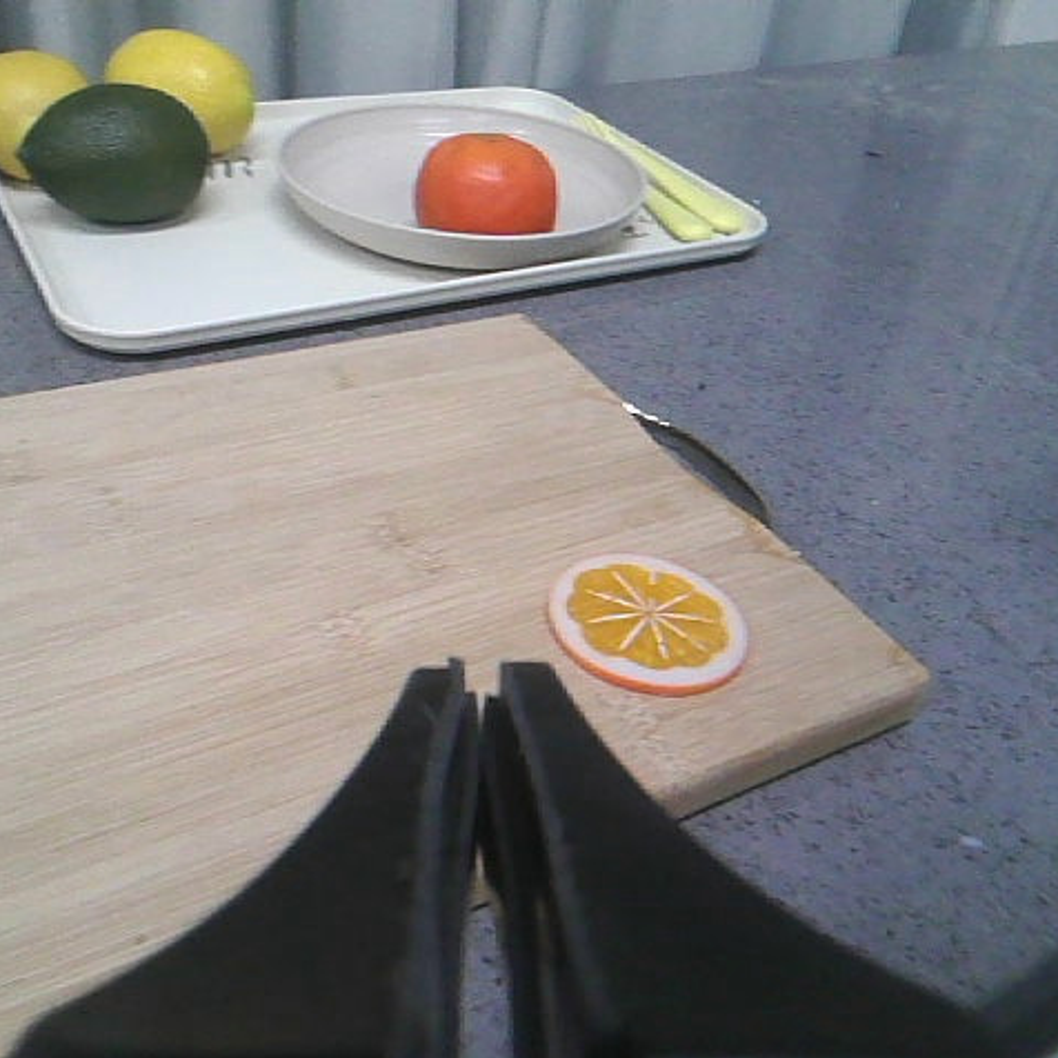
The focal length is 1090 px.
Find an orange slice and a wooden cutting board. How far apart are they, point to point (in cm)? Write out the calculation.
Orange slice: pixel (650, 625), depth ≈ 31.5 cm
Wooden cutting board: pixel (170, 603), depth ≈ 31.2 cm
Difference in the image plane ≈ 13.8 cm
Depth difference = 31.5 - 31.2 = 0.3 cm
Straight-line distance = √(difference in the image plane² + depth difference²) = √(13.8² + 0.3²) = 13.8 cm
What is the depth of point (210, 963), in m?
0.066
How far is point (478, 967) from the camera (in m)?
0.241
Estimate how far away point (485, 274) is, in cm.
53.9
